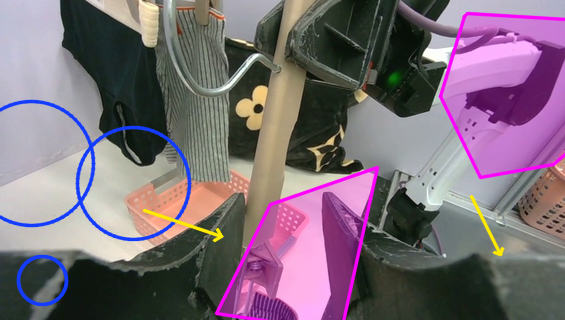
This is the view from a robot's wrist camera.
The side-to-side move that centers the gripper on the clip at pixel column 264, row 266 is 1 centimeter left.
